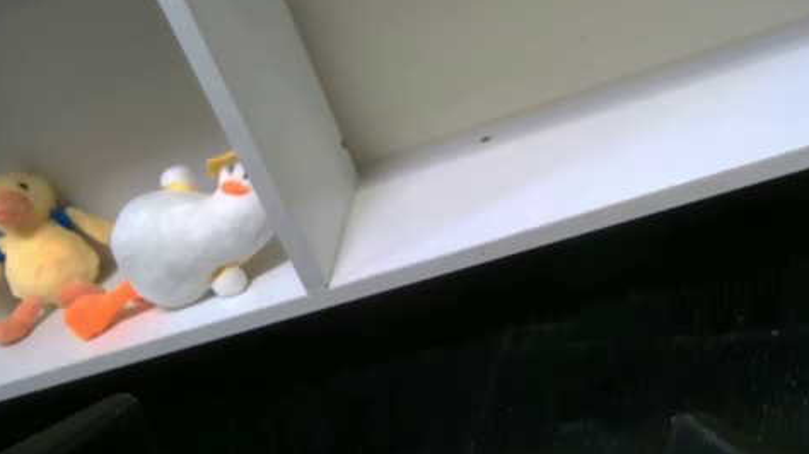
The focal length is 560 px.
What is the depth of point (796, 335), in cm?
28.8
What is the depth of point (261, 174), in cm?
29.0
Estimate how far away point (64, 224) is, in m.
0.450
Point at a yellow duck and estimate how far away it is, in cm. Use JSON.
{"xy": [46, 258], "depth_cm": 42.5}
